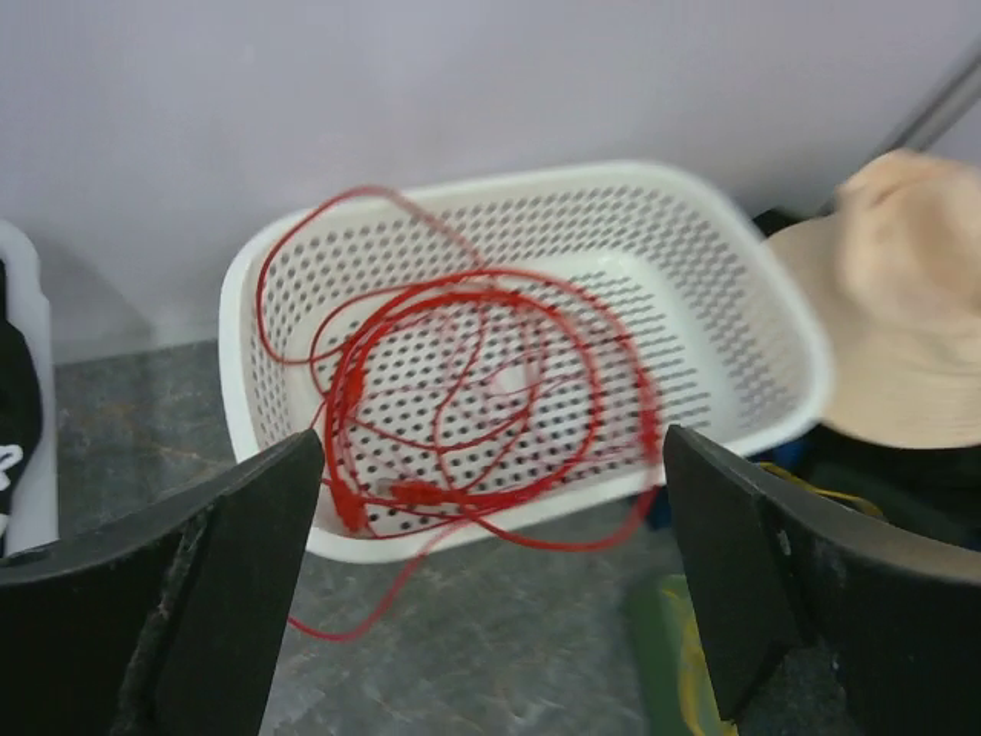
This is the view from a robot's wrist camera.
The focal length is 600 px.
Sweeping your eyes across from the right edge, would the tan hat be seen before or after the midpoint?
A: after
B: before
B
I want a half-size crop that excludes the tan hat. Which half do I discard, right or left?
A: right
B: left
A
